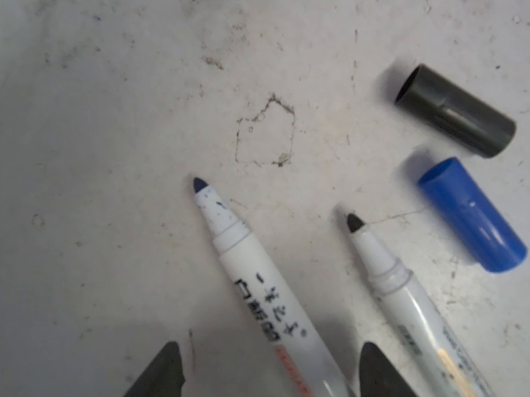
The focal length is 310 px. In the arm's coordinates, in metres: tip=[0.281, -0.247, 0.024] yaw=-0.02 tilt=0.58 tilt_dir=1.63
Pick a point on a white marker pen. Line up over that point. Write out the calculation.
White marker pen: pixel (264, 292)
Going straight down, the gripper lands at: (271, 354)
Gap right in the picture ≈ -0.001 m
Gap up in the picture ≈ 0.021 m
Picture right, in the arm's axes = (cos(yaw), sin(yaw)) = (cos(-0.02), sin(-0.02)) = (1.000, -0.020)
Picture up, in the arm's axes = (-sin(yaw), cos(yaw)) = (0.020, 1.000)
Move = gap right * picture right + gap up * picture up = -0.001 * (1.000, -0.020) + 0.021 * (0.020, 1.000) = (-0.001, 0.021) m
New position = tip + move = (0.281, -0.247) + (-0.001, 0.021) = (0.280, -0.226) m
Length of the move = sqrt((-0.001)^2 + 0.021^2) = 0.021 m
Lined up already (within 0.02 m)? 0.021 >= 0.02, so no
